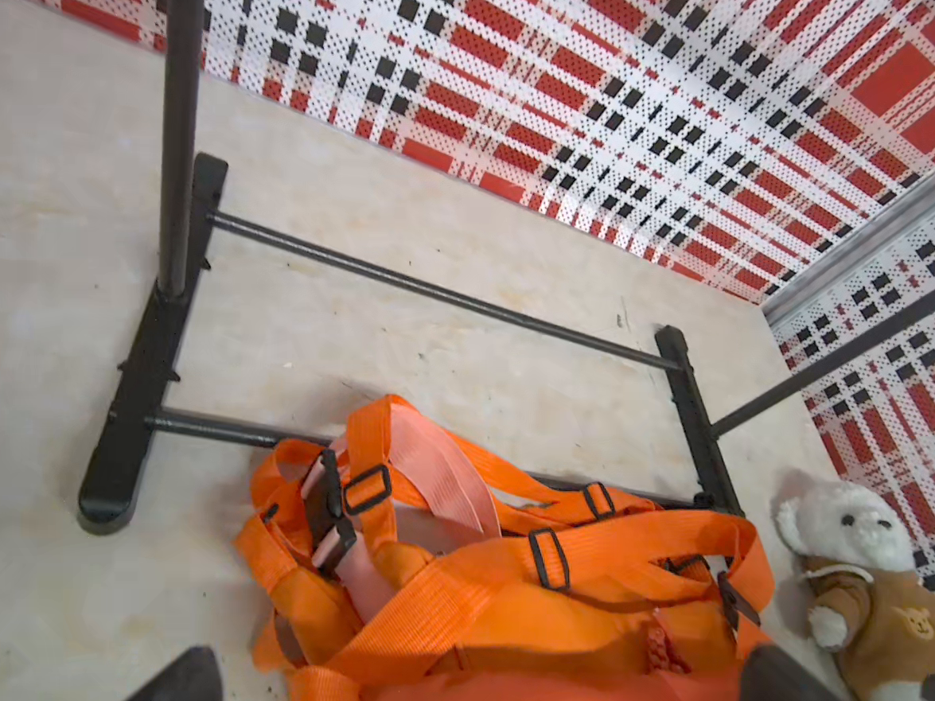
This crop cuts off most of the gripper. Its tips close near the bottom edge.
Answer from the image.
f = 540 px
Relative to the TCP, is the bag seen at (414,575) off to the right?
No

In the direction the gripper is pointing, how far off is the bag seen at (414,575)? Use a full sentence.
Counting only the direction the gripper points, the bag seen at (414,575) is ahead of the jaw tips by 0.150 m.

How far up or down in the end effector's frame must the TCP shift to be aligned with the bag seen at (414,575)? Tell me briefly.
Shift 0.134 m down.

